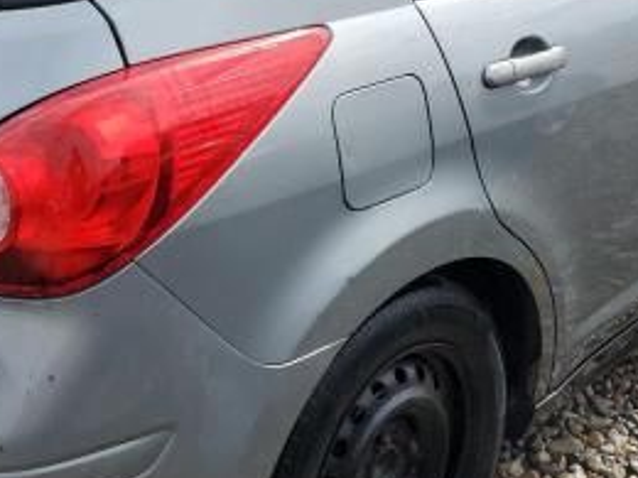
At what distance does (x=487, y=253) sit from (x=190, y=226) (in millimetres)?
650

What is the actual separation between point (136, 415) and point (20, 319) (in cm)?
20

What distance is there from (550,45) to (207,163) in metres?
0.79

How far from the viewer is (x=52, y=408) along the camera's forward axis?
5.01ft

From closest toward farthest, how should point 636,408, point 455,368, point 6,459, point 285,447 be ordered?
point 6,459 → point 285,447 → point 455,368 → point 636,408

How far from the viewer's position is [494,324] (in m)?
2.28

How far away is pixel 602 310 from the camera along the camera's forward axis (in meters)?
2.54

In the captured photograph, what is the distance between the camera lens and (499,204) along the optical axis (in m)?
2.05

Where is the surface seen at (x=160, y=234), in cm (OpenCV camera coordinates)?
(-21, -1, 157)

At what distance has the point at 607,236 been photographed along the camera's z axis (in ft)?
7.94

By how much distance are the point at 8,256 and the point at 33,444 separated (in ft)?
0.79

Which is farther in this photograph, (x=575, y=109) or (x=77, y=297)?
(x=575, y=109)

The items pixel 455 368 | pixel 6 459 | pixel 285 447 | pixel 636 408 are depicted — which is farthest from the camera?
pixel 636 408

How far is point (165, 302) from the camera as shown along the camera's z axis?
5.22ft

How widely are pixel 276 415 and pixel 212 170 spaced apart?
373mm

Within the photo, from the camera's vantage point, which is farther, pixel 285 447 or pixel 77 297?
pixel 285 447

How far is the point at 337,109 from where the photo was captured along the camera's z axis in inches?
68.5

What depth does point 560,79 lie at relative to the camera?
214 cm

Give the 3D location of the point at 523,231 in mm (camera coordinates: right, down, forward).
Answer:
(359, -15, 2138)

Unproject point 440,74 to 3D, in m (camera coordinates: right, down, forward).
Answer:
(0.19, -0.26, 1.90)

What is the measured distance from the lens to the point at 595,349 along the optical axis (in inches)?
103

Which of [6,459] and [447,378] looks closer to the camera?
[6,459]

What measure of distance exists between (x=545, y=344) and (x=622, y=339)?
40 cm
